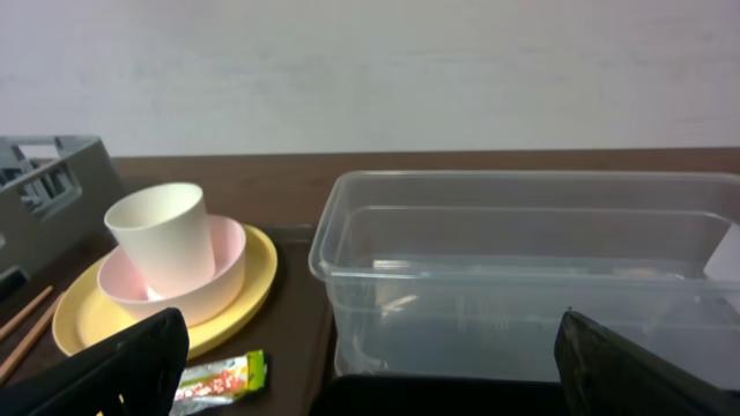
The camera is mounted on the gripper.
How far left or right should I steer the arm to line up with the white cup @ x=157, y=235?
A. left: 0.16 metres
B. right: 0.16 metres
Answer: A
What's the camera depth reading for the white cup @ x=157, y=235?
A. 0.14 metres
B. 0.29 metres
Answer: B
